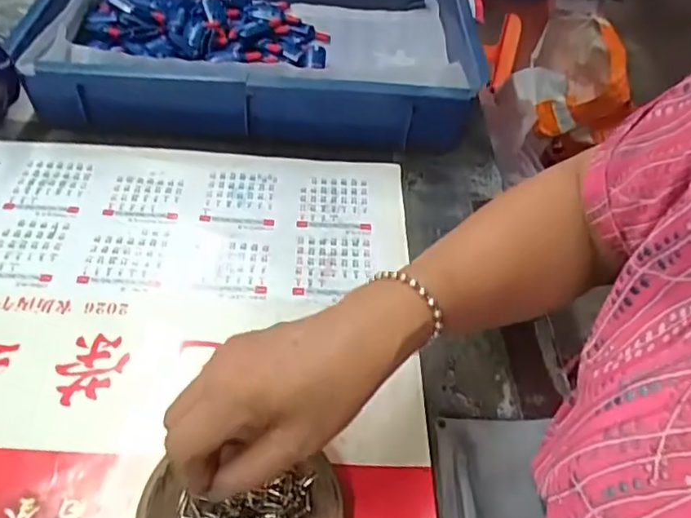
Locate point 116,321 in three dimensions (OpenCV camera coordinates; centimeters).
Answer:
(-16.5, 4.5, 42.3)

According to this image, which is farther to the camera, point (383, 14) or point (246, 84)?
point (383, 14)

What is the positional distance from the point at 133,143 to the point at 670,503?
472mm

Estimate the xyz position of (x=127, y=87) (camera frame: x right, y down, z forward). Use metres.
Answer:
(-0.189, -0.148, 0.502)

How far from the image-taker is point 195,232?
0.487m

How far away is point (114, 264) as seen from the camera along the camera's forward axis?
454 millimetres

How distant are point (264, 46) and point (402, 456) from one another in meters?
0.447

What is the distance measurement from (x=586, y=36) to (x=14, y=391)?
122.4 cm

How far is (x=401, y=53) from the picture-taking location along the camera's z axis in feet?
2.179

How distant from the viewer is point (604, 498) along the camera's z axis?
0.263 meters

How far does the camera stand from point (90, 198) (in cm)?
49.6

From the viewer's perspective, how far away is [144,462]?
0.361m

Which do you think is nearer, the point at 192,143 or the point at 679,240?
the point at 679,240

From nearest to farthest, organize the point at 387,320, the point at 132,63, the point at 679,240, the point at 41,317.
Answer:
the point at 679,240 < the point at 387,320 < the point at 41,317 < the point at 132,63

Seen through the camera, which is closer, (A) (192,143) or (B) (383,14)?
(A) (192,143)

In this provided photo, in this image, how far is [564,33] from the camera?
4.007 feet

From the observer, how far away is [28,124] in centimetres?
55.6

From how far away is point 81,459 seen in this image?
0.360m

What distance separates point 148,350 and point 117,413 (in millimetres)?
48

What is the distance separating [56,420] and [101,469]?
47 millimetres

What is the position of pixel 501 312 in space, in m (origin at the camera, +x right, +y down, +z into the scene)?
(0.098, 0.033, 0.388)

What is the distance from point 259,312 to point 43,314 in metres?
0.154

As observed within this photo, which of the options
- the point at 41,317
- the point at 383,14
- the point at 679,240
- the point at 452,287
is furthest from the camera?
the point at 383,14
